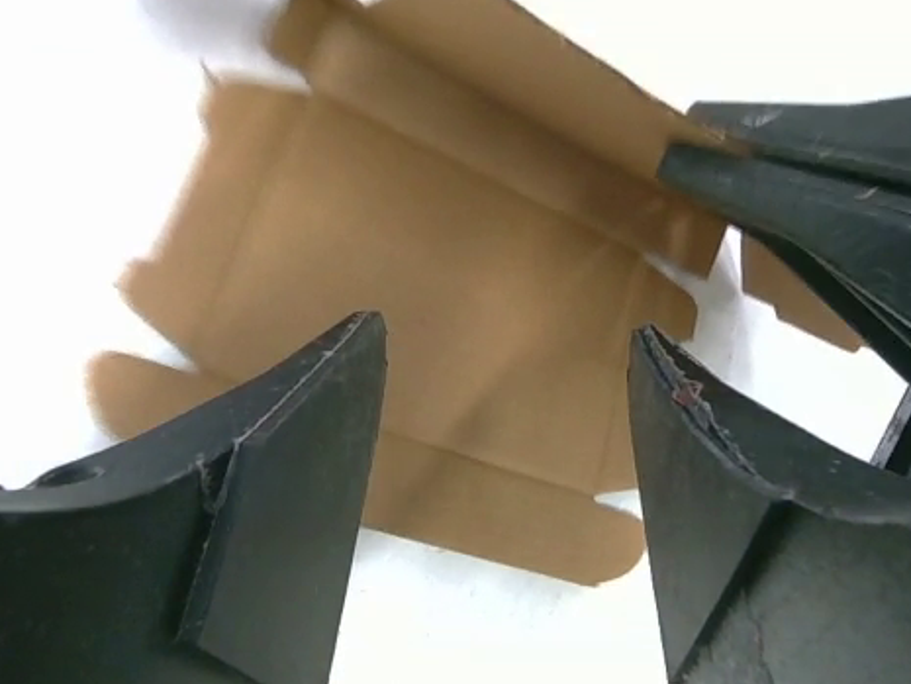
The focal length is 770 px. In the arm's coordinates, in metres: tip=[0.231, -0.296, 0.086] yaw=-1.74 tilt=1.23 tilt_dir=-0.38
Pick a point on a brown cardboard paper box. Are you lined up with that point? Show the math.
Brown cardboard paper box: at (457, 183)
Where the gripper would land, going straight down: (377, 376)
Gap right in the image ≈ 0.019 m
Gap up in the image ≈ 0.058 m
Image right, in the arm's axes = (cos(yaw), sin(yaw)) = (cos(-1.74), sin(-1.74)) = (-0.168, -0.986)
Image up, in the arm's axes = (-sin(yaw), cos(yaw)) = (0.986, -0.168)
Move = gap right · image right + gap up · image up = 0.019 · (-0.168, -0.986) + 0.058 · (0.986, -0.168) = (0.054, -0.028) m
Goal = tip + move = (0.231, -0.296) + (0.054, -0.028) = (0.285, -0.324) m
Distance to move = √(0.054² + (-0.028)²) = 0.061 m
Lined up (within 0.02 m)? 0.061 ≥ 0.02, so no
